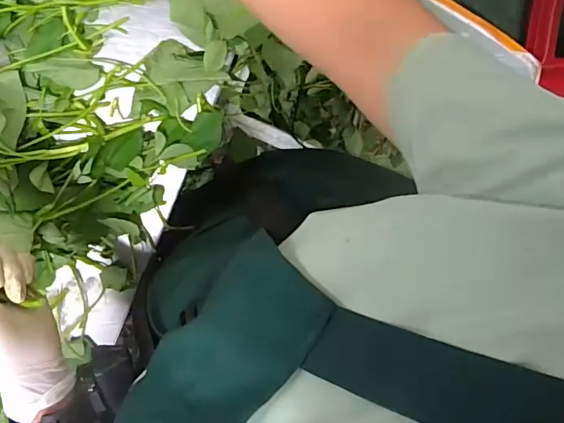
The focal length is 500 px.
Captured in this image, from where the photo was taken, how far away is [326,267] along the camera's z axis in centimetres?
23.1

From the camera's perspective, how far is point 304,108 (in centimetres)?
105.6

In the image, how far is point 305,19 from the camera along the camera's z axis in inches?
12.57

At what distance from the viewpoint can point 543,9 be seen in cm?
120.2

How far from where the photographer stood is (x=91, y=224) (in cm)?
47.0

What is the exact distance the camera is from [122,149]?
0.449 meters

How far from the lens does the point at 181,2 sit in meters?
0.427

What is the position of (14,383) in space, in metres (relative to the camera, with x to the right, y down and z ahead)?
(-0.179, 0.128, 0.302)

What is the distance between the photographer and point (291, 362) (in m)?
0.218

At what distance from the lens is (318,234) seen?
0.248m
